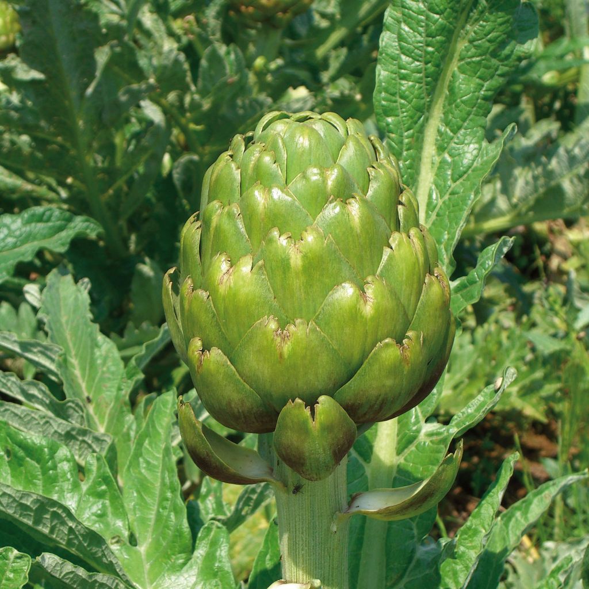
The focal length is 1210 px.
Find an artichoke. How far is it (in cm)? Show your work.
Location: (308, 289)
Edge pixels: (298, 115), (319, 477)
Span in the image = sqrt((319 - 298)**2 + (477 - 115)**2) = 363 px
True span ~ 11.5 cm
Depth = focal length * true span / span in the image = 1210 * 11.5 / 363 = 38.3 cm
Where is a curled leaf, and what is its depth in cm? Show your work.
Location: (409, 493)
Edge pixels: (345, 513), (457, 472)
Span in the image = sqrt((457 - 345)**2 + (513 - 472)**2) = 119 px
True span ~ 4.0 cm
Depth = focal length * true span / span in the image = 1210 * 4.0 / 119 = 40.7 cm
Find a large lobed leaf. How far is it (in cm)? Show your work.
Location: (87, 362)
Edge pixels: (52, 273), (126, 461)
Span in the image = sqrt((126 - 52)**2 + (461 - 273)**2) = 202 px
True span ~ 10.0 cm
Depth = focal length * true span / span in the image = 1210 * 10.0 / 202 = 59.9 cm
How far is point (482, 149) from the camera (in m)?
0.53
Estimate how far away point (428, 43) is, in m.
0.53
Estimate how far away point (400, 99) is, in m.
0.53
